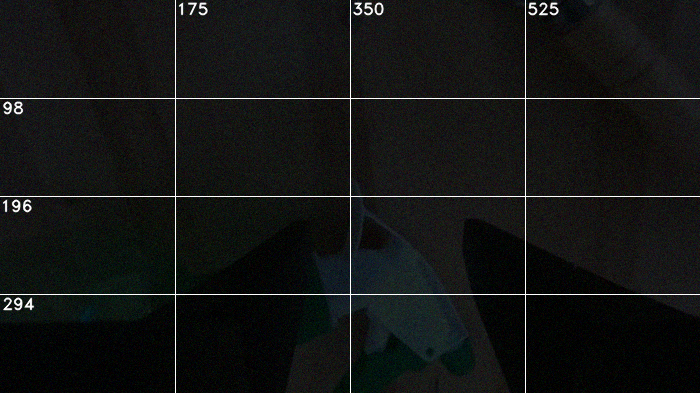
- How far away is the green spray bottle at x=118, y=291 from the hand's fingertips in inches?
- 4.3 inches
